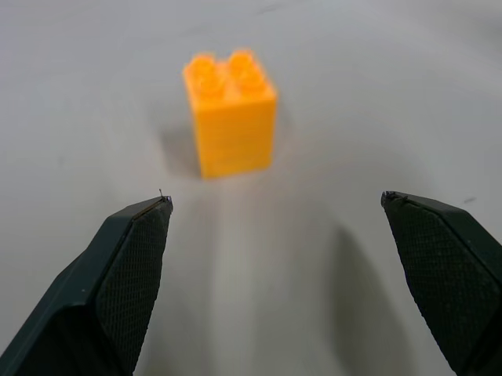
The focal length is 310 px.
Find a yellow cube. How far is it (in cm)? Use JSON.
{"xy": [232, 95], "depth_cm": 11.4}
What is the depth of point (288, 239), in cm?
11.7
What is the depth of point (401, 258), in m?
0.089
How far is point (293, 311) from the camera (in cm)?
9.9
